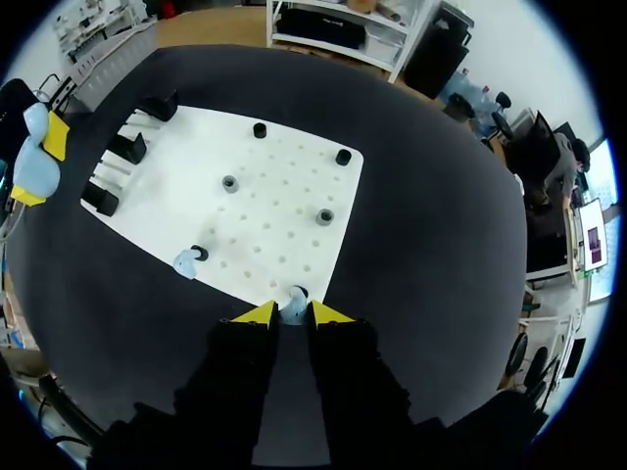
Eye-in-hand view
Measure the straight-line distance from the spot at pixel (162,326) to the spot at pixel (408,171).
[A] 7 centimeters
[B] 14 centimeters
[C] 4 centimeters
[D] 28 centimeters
D

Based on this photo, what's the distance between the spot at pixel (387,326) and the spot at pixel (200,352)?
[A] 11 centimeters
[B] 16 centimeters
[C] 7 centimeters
B

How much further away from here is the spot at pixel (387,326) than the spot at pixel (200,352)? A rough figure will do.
2 centimeters

